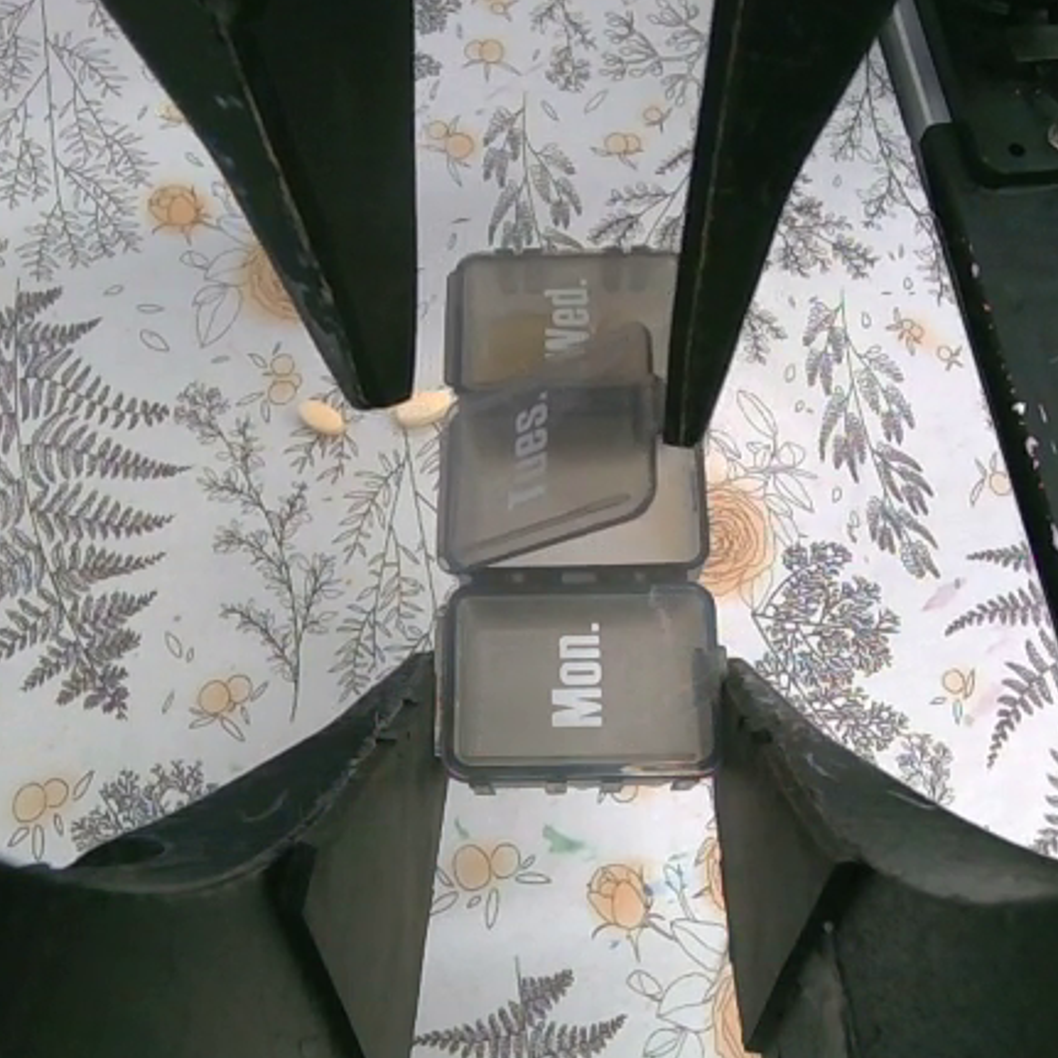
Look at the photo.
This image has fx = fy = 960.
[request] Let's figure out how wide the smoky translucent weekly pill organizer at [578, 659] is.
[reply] 1.5 in
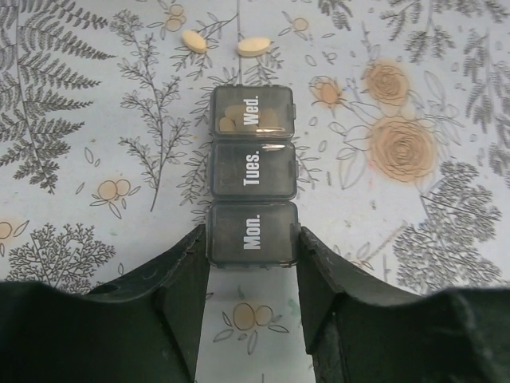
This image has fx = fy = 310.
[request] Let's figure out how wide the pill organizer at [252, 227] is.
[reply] 1.6 in
